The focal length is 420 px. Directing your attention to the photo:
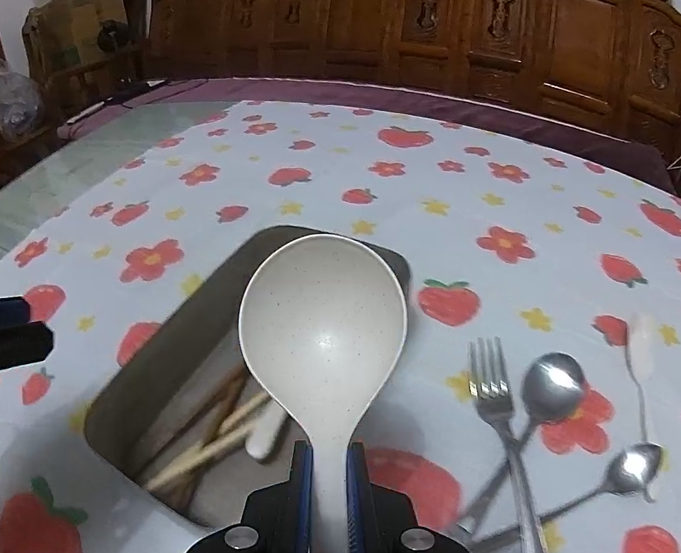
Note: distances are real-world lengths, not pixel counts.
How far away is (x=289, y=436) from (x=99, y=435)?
0.114 metres

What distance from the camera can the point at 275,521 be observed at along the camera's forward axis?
7.7 cm

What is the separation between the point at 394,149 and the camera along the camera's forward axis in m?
0.555

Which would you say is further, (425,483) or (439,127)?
(439,127)

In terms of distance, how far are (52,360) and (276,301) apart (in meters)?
0.278

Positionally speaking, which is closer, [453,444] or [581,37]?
[453,444]

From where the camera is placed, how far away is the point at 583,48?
940 millimetres

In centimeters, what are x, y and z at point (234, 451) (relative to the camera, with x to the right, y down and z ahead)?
(-6.4, 10.3, 23.0)

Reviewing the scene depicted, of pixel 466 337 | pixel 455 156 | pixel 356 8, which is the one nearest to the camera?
pixel 466 337

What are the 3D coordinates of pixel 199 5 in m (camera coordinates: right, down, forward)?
(-0.569, -1.189, 1.465)

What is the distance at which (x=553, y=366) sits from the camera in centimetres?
24.4

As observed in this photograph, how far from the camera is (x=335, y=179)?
1.613 feet

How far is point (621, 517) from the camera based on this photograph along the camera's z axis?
18.0 cm

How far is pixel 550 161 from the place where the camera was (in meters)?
0.544

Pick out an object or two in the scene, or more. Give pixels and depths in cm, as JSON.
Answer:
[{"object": "pale small spoon", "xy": [640, 343], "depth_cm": 28.2}, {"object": "metal fork", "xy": [492, 384], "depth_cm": 26.2}, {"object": "big metal spoon", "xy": [554, 381], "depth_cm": 23.8}, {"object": "tray", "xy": [221, 275], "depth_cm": 28.5}, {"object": "large white ladle", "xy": [324, 329], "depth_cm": 13.5}, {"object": "carved wooden bench", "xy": [468, 21], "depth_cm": 107.5}]

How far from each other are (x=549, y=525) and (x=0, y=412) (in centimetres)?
41.0

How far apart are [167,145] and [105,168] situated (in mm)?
112

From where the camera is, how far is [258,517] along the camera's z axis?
7.8 centimetres
